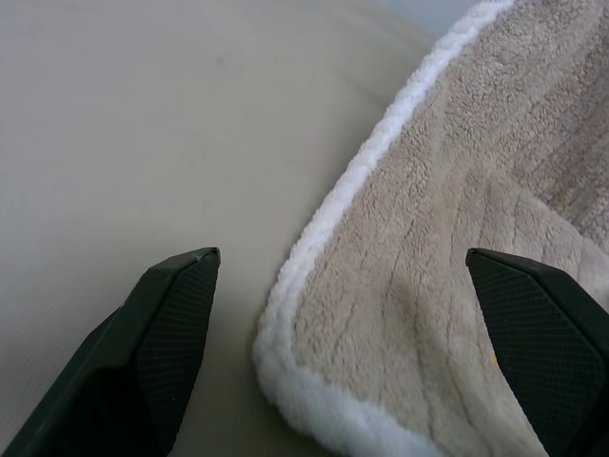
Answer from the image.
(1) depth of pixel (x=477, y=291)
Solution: 0.098 meters
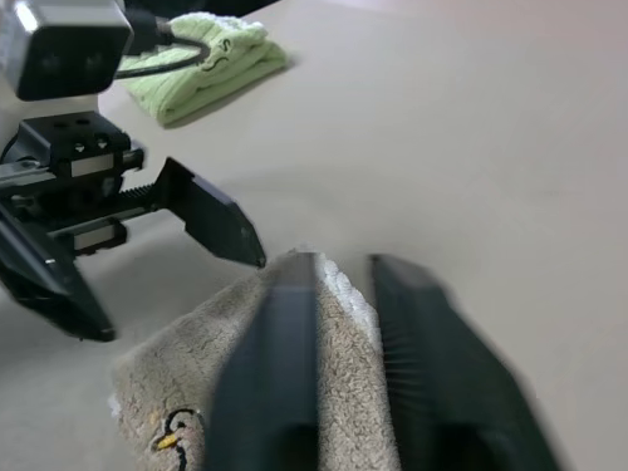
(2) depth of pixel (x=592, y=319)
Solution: 0.219 meters
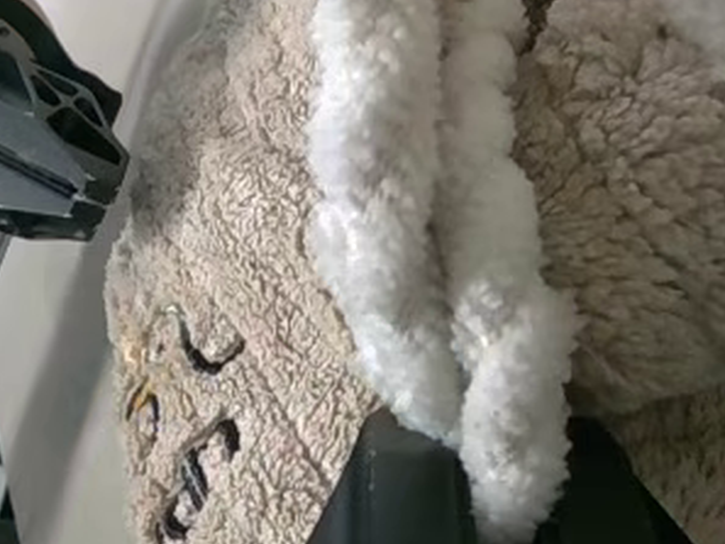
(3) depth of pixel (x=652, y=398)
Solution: 0.076 meters
